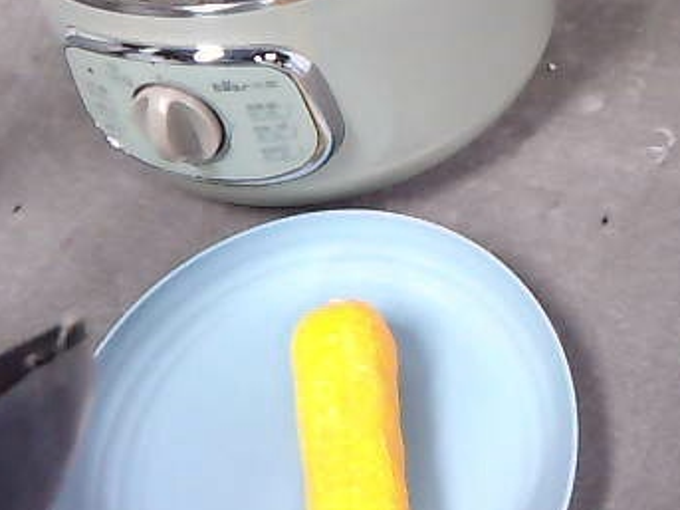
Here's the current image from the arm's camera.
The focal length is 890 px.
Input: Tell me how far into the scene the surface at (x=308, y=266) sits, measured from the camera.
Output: 40.7 centimetres
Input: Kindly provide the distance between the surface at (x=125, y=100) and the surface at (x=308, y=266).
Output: 10.7 centimetres
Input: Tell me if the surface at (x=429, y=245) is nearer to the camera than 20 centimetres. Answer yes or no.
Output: no
